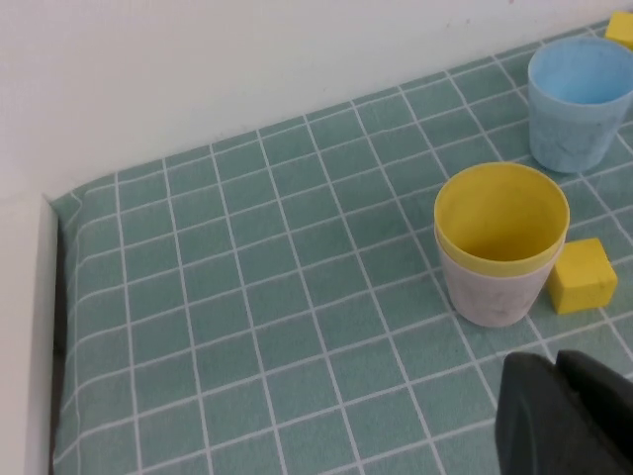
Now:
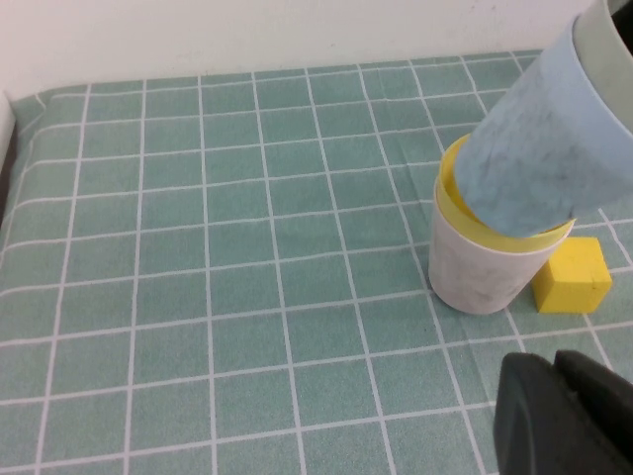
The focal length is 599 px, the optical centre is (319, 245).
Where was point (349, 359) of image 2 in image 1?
[393, 390]
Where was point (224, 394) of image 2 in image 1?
[288, 442]
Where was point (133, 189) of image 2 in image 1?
[173, 266]
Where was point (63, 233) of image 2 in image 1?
[123, 319]
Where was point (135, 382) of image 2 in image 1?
[211, 444]
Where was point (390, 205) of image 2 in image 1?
[404, 235]
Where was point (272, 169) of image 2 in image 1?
[292, 222]
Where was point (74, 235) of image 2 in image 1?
[132, 319]
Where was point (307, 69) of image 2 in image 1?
[305, 116]
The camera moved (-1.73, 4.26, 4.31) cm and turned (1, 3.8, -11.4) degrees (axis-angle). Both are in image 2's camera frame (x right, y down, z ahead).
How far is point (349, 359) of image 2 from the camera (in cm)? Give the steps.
Same point in image 1: (393, 390)
Lens distortion: small
Without the rotation = (393, 390) rotated by (-1, -3.8, 11.4) degrees = (322, 408)
Parallax in y = 408 - 359 = 49 px
Pixels from centre = 408 - 245 = 163 px
Depth = (focal length * move down - pixels from centre * move ahead) / parallax = (599 * 4.26 - 163 * 4.31) / 49 = (2551.74 - 702.53) / 49 = 1849.21 / 49 = 37.7 cm
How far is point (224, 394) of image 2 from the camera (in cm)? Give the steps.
Same point in image 1: (288, 442)
Lens distortion: small
Without the rotation = (288, 442) rotated by (-1, -3.8, 11.4) degrees = (208, 441)
Parallax in y = 441 - 394 = 47 px
Pixels from centre = 441 - 245 = 196 px
Depth = (focal length * move down - pixels from centre * move ahead) / parallax = (599 * 4.26 - 196 * 4.31) / 47 = (2551.74 - 844.76) / 47 = 1706.98 / 47 = 36.3 cm
